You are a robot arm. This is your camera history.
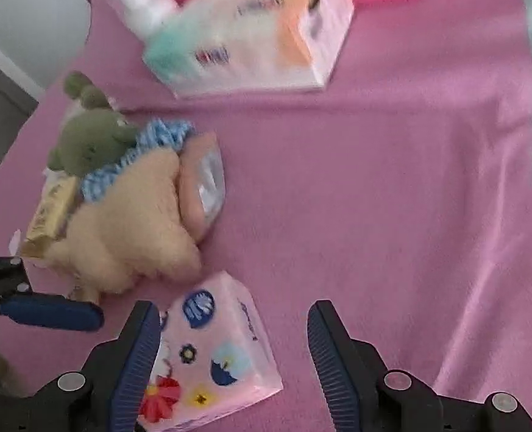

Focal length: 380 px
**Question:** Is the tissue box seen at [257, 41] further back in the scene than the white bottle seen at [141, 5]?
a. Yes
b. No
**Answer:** b

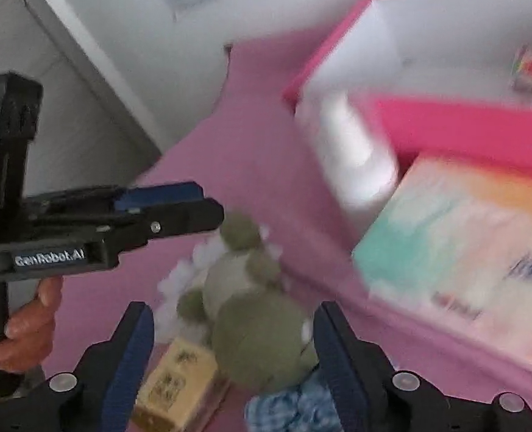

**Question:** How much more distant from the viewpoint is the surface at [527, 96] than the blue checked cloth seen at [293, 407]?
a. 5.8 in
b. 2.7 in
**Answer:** b

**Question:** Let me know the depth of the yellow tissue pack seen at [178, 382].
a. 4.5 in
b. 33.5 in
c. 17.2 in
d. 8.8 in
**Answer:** d

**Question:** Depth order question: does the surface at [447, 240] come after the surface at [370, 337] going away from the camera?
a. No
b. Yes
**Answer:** a

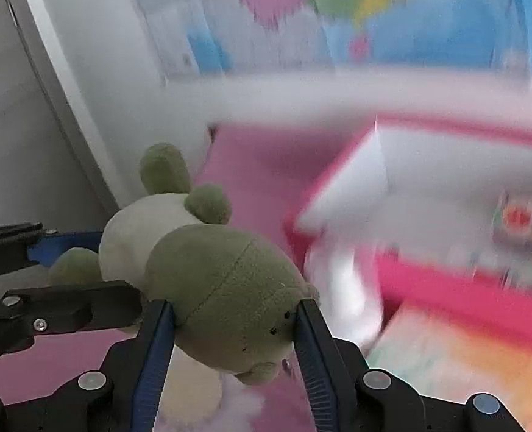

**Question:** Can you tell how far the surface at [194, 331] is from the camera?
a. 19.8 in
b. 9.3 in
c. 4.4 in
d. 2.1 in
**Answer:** c

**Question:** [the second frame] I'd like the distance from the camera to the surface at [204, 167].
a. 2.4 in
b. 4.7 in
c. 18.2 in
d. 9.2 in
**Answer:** c

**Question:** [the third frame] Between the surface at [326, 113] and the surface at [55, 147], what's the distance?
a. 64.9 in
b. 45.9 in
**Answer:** b

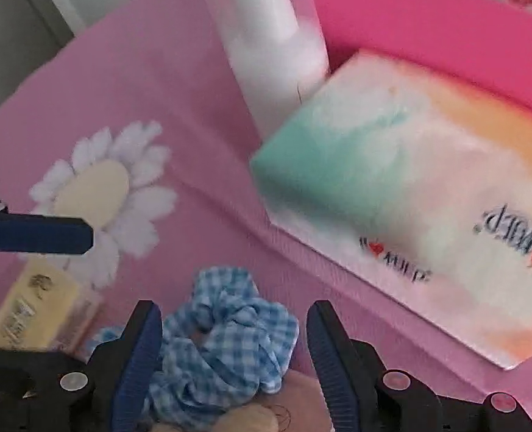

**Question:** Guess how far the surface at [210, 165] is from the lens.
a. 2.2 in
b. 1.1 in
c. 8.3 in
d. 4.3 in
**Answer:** c

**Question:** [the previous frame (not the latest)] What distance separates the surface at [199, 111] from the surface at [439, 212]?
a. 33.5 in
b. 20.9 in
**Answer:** b

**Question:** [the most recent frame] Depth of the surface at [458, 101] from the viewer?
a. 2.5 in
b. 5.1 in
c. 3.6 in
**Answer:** b

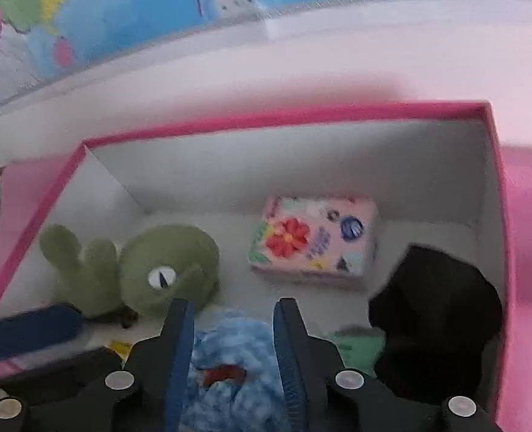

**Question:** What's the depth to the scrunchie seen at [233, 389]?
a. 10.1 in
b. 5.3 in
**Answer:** b

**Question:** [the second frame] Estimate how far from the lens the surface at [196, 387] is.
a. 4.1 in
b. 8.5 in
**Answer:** b

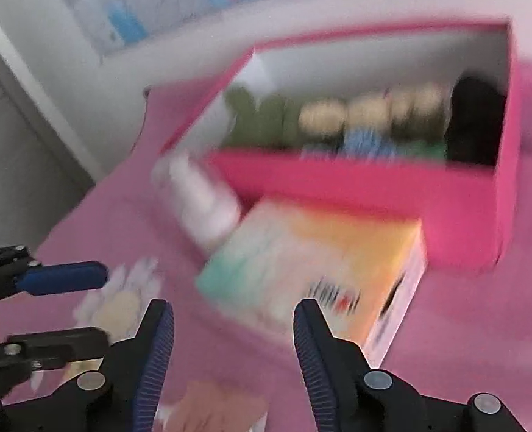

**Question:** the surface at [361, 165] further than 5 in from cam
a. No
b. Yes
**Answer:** b

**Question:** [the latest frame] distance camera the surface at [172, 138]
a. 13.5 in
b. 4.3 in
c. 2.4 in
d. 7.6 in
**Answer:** a

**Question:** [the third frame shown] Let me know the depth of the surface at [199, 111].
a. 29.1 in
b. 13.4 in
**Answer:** a

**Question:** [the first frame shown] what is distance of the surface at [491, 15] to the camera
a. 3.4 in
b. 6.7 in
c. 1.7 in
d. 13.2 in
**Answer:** b

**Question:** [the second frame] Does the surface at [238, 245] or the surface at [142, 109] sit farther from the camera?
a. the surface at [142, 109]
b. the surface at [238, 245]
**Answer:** a

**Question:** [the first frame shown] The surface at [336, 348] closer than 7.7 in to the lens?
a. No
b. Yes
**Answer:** b

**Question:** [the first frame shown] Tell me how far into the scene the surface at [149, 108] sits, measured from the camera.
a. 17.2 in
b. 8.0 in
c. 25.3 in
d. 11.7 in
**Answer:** d

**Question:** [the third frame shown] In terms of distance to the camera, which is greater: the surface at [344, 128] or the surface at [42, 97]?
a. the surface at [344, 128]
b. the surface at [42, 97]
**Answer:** b

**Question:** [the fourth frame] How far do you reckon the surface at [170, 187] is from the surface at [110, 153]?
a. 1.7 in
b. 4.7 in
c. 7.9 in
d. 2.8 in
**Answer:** d

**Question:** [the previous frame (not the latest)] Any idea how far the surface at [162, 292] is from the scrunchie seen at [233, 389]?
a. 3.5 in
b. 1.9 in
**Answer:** a

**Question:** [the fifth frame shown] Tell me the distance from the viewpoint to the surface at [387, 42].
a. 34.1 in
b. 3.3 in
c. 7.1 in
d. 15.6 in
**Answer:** c

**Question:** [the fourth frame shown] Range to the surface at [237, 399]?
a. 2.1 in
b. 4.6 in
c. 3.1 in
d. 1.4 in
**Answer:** b

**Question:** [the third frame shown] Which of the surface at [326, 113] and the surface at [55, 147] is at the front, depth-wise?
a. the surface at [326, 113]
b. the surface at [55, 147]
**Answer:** a

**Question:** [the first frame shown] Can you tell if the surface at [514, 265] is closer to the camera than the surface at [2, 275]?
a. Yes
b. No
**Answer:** a

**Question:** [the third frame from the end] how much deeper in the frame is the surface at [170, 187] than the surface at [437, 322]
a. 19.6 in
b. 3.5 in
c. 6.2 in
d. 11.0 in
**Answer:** b

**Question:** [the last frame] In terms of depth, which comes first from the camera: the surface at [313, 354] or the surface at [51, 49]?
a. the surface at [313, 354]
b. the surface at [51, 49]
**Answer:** a

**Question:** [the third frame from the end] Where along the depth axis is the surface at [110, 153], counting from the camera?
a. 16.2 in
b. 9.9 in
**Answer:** b

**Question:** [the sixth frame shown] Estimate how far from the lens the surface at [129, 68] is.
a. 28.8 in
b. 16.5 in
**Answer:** a

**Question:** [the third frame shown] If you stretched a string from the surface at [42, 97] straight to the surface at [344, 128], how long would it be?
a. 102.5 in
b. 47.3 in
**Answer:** b

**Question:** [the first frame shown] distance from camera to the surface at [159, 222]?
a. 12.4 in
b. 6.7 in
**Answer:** b

